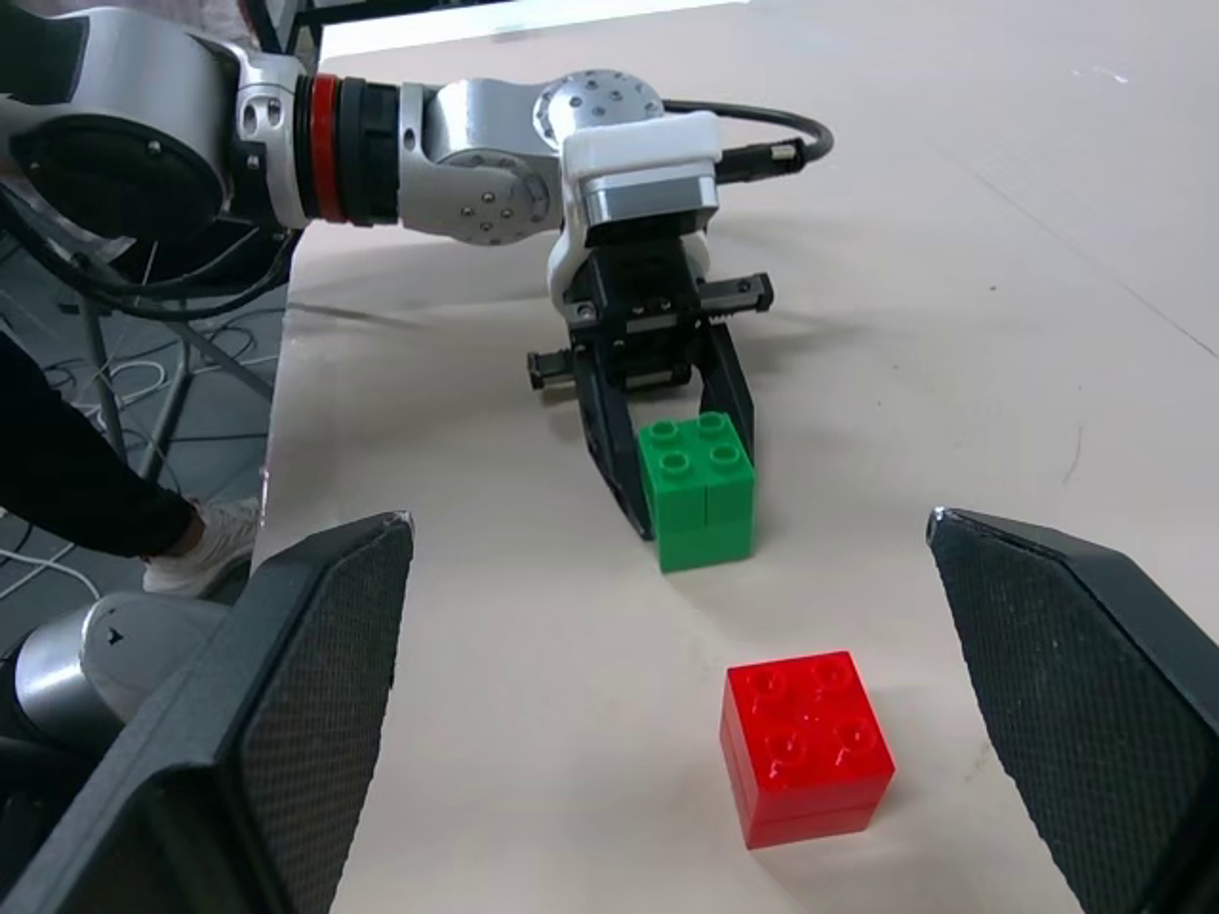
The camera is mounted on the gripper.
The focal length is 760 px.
* **farther from lens, the block seen at 699,480 or the red cube seen at 810,762:** The block.
* **the block seen at 699,480 width, estimated:** 3.2 cm.
* **Distance (the block seen at 699,480, the red cube seen at 810,762):** 8.4 cm.
* **the block seen at 699,480 long side:** 4.6 cm.
